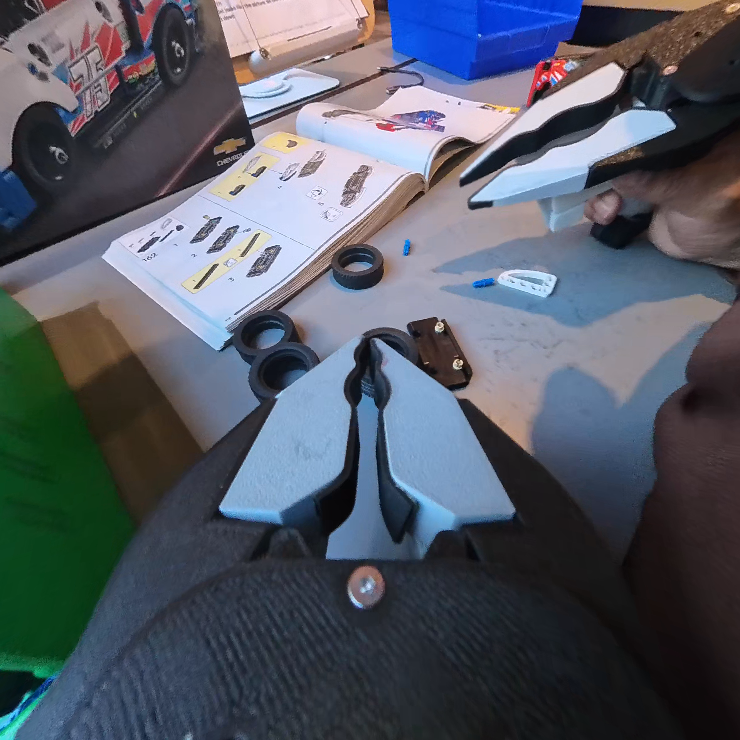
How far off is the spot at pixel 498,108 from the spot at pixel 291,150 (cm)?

32.1 cm or so.

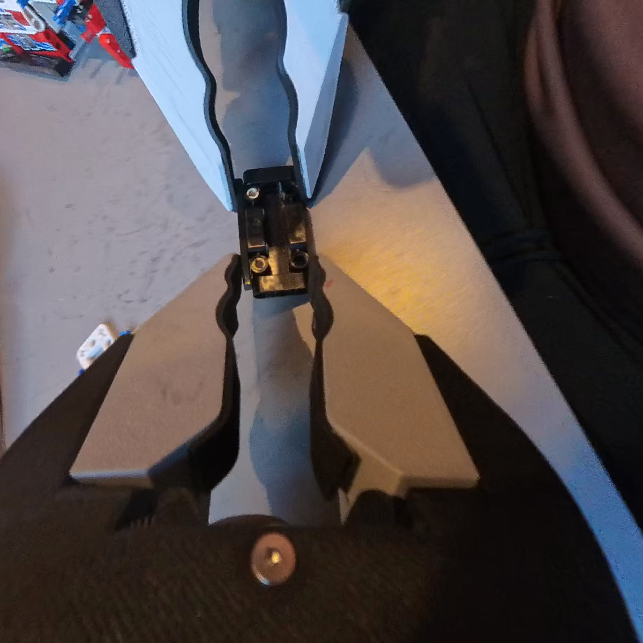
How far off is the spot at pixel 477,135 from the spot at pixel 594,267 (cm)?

10.5 cm or so.

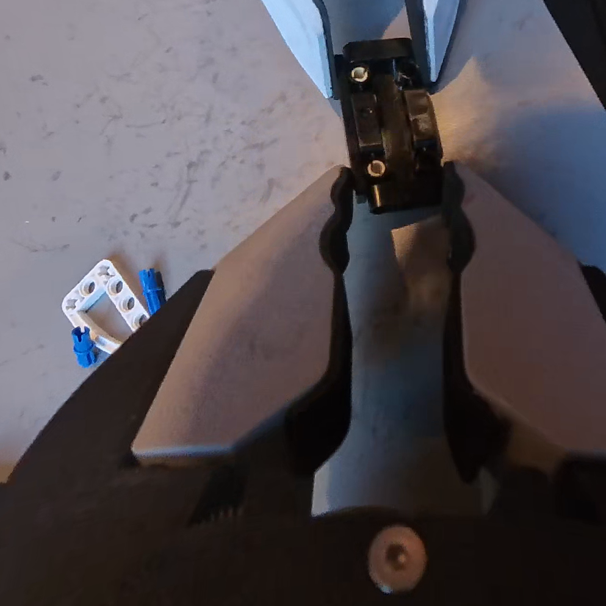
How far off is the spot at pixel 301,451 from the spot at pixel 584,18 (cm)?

25.3 cm or so.

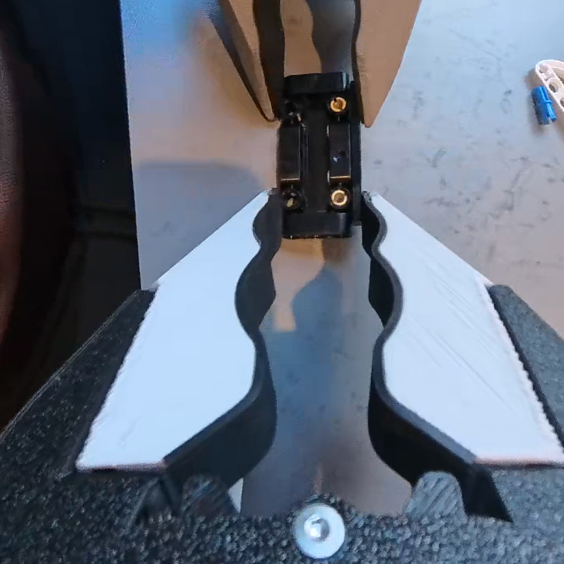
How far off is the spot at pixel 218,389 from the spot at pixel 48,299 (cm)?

17.6 cm or so.

